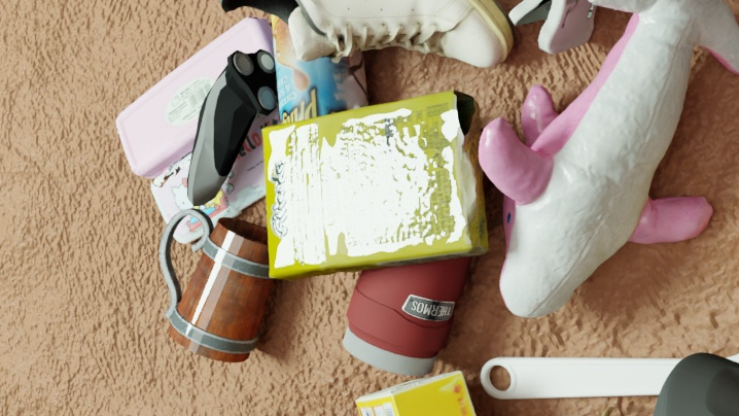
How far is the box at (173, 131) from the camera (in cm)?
89.0
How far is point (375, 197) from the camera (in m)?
0.684
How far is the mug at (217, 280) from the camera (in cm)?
86.1
